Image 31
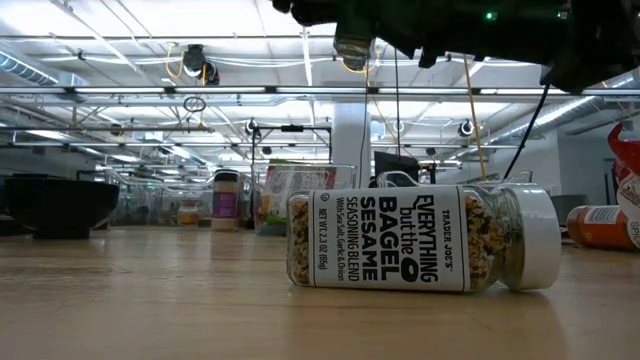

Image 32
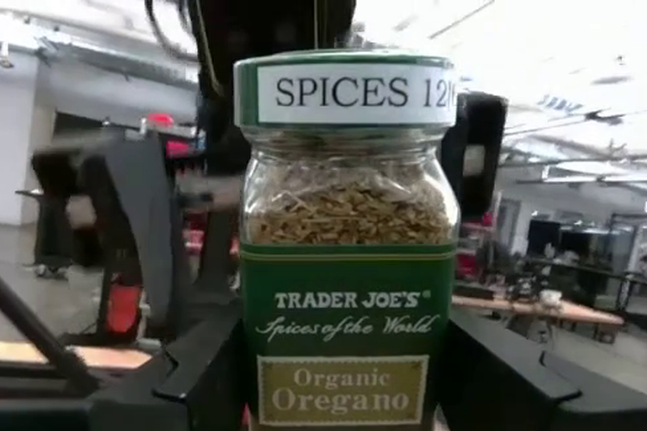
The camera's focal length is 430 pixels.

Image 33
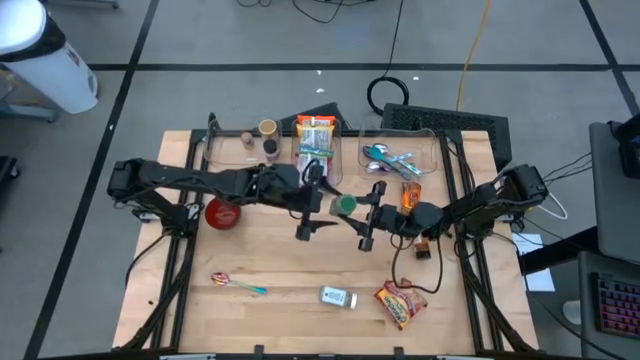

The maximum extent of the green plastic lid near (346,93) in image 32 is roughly 4 centimeters.
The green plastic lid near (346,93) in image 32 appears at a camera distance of 7 centimeters.
